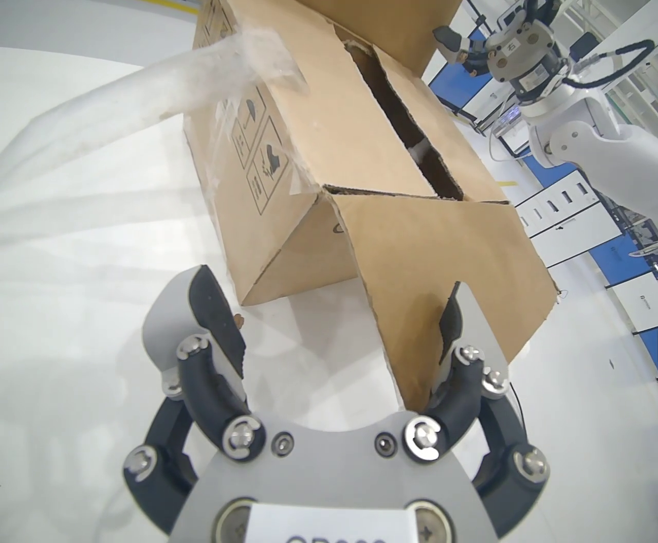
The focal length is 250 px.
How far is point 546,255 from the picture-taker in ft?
8.09

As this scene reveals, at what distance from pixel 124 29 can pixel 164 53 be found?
22.6 centimetres

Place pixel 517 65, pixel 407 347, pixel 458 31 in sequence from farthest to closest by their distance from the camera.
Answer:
pixel 458 31 > pixel 517 65 > pixel 407 347

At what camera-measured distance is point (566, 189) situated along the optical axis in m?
2.17

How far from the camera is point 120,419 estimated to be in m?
0.15

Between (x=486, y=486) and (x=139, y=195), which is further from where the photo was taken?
(x=139, y=195)

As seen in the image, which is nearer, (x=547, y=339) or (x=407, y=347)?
(x=407, y=347)

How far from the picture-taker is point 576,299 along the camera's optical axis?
3.12m

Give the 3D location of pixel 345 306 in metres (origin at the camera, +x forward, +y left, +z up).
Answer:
(0.301, -0.013, -0.042)

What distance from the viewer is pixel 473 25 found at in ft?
8.88

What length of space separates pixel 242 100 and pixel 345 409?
27.4cm

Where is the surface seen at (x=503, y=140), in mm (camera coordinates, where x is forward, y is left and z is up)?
(5452, -3874, 3043)

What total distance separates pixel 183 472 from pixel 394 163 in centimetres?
18.7

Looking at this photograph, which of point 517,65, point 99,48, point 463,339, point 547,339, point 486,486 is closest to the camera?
point 486,486

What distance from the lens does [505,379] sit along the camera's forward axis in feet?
0.25

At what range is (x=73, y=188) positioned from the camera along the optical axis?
7.70 inches

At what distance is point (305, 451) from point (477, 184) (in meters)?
0.28

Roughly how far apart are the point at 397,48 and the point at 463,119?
17.902 ft

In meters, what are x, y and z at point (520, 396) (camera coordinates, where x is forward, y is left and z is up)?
(1.467, -1.154, -0.777)

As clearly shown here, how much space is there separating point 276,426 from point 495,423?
65mm

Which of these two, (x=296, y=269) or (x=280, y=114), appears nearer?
(x=280, y=114)

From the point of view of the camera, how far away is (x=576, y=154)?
0.31 m

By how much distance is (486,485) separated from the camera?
64 mm
